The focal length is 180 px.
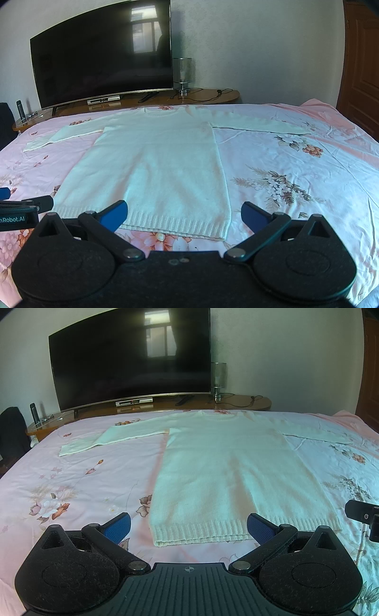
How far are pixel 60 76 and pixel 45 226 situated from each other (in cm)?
146.2

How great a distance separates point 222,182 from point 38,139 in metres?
0.72

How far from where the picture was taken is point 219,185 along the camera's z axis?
0.35 m

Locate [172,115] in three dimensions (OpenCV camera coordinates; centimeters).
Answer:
(-5.5, -17.5, 64.8)

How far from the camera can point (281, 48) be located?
3.611ft

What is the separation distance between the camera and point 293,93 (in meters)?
1.32

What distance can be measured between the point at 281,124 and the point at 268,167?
0.998 ft

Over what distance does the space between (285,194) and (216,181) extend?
15.0 cm

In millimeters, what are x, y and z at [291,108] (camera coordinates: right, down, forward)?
(535, -275, 757)

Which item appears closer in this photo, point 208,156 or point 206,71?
point 208,156

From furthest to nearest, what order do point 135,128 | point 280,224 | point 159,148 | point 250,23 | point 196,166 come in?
point 250,23 > point 135,128 > point 159,148 > point 196,166 > point 280,224

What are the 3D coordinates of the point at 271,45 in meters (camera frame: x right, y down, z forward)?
(0.698, -0.963, 1.099)

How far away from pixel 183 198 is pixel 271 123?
1.574 ft

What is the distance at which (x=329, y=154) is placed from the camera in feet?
1.43

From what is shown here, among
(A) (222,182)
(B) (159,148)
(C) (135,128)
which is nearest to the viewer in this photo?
(A) (222,182)

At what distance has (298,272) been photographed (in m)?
0.04

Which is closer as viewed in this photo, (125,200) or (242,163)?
(125,200)

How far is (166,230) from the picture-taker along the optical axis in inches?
10.43

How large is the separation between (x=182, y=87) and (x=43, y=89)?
118.6 cm

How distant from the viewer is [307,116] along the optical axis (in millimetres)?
683

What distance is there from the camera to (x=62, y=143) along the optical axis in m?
0.51

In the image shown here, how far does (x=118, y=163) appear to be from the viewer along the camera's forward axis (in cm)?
41.0
